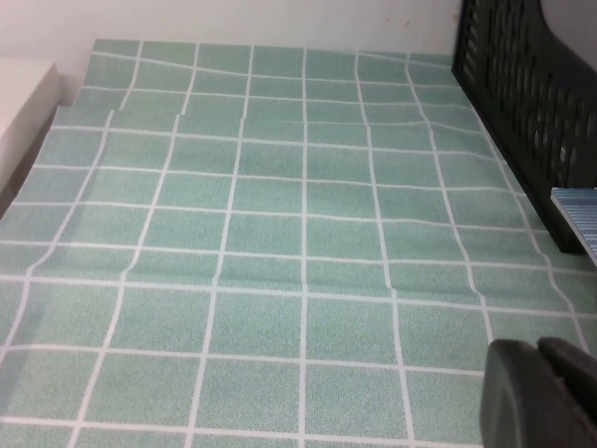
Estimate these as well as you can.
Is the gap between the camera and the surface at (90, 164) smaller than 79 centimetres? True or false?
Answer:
True.
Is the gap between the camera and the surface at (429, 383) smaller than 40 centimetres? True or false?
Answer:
True.
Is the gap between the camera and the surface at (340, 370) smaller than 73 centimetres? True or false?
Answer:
True.
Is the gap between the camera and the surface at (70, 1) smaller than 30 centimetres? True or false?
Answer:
False.
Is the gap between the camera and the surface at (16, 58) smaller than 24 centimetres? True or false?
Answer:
False.
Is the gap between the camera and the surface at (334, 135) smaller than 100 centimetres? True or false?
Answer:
True.
